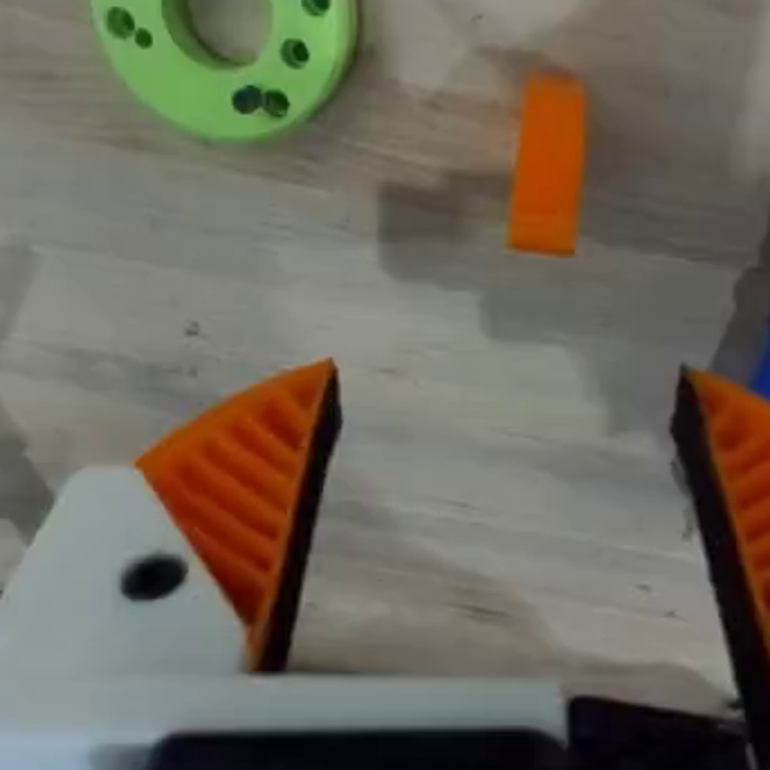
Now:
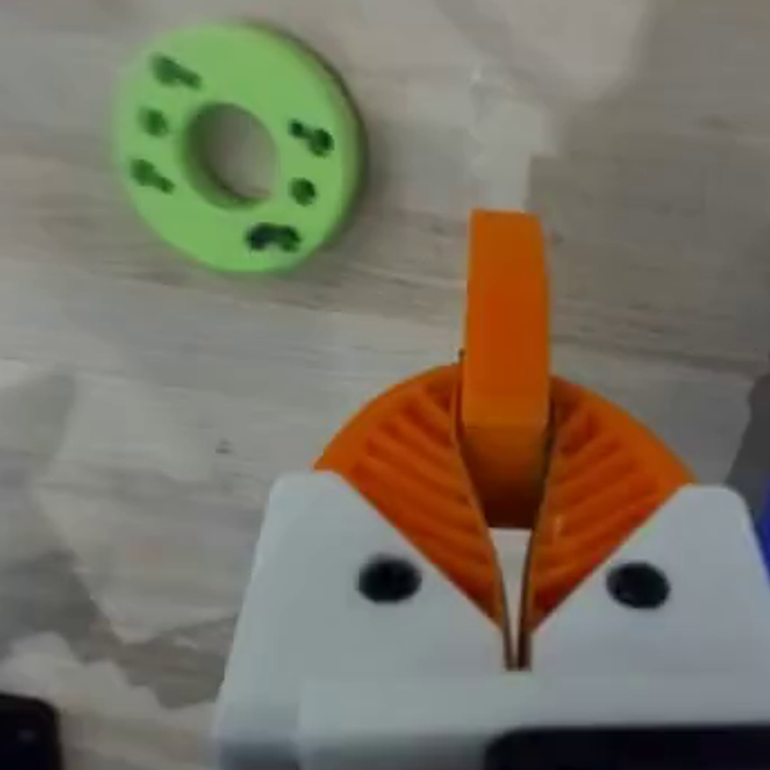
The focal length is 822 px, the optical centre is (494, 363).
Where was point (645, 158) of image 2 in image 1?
[651, 36]
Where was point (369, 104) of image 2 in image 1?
out of view
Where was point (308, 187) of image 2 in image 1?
[301, 49]
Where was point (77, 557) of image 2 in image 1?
[30, 443]
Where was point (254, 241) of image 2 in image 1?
[239, 105]
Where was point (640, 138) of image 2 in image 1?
[648, 14]
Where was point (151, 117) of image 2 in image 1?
out of view
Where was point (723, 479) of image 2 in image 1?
[703, 373]
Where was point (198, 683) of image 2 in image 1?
hidden
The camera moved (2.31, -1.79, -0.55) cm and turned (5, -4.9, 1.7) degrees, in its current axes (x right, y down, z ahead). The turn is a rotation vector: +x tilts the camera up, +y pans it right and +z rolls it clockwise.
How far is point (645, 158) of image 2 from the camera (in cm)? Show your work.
Match in image 1: (651, 36)
Lens distortion: small
Without the rotation = (651, 36) rotated by (-5, 4.9, -1.7) degrees = (711, 106)
Shift in x = 711 - 645 = 66 px
Pixels from centre = 711 - 494 = 217 px
Depth = (focal length × move right - pixels from centre × move ahead) / shift = (822 × 2.31 - 217 × (-0.55)) / 66 = (1898.82 - (-119.35)) / 66 = 2018.17 / 66 = 30.6 cm
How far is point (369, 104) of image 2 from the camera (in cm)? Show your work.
Match in image 1: out of view, so can't triangulate
Depth ≈ 30.7 cm
